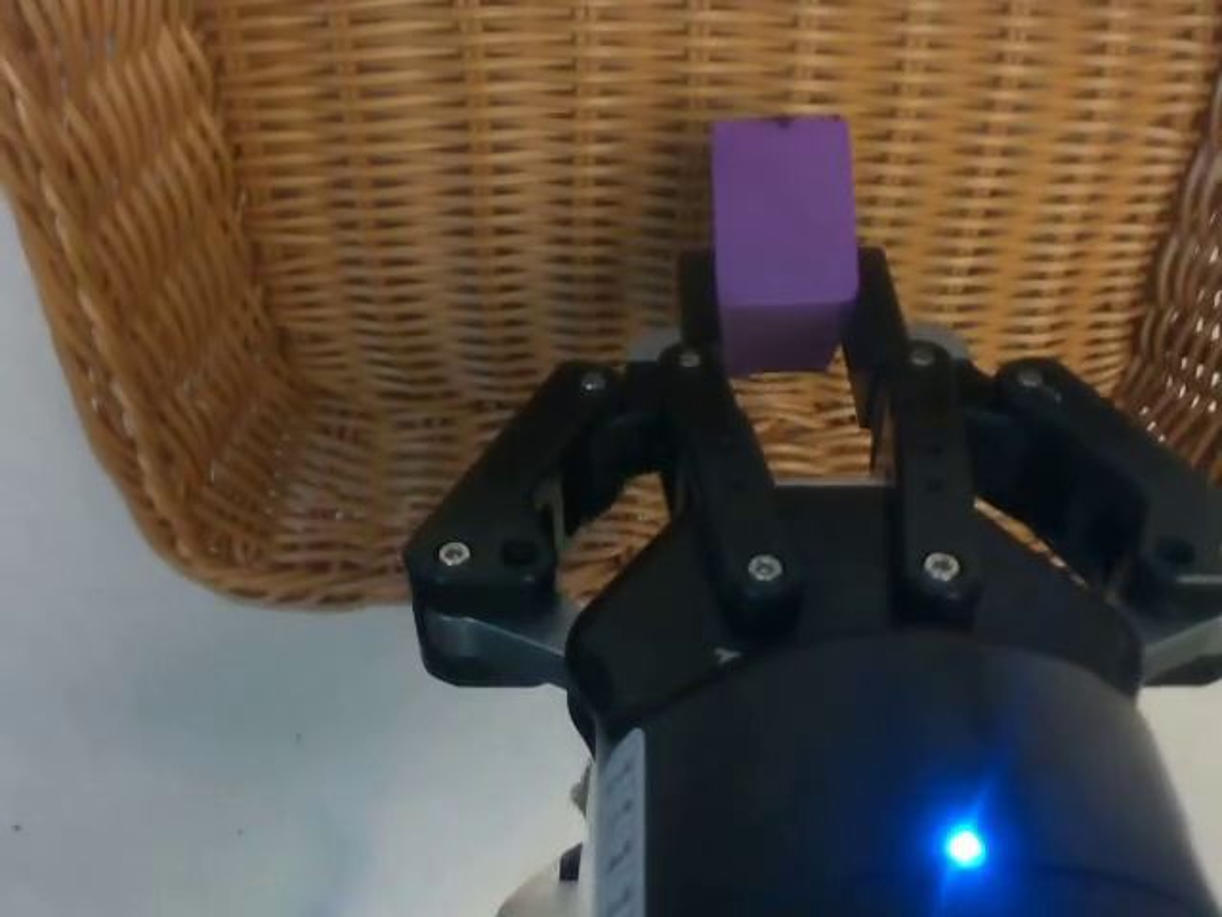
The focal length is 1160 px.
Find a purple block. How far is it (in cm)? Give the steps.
Pixel: (783, 172)
Edge pixels: (778, 120), (792, 368)
Apparent size = √((792 − 778)² + (368 − 120)²) = 248 px
Actual size ≈ 4.6 cm
Depth = focal length × actual size ÷ apparent size = 1160 × 4.6 ÷ 248 = 21.5 cm
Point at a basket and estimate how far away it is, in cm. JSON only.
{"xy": [325, 228], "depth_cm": 29.8}
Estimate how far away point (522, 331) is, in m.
0.320
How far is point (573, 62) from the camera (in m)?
0.275
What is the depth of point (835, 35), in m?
0.275
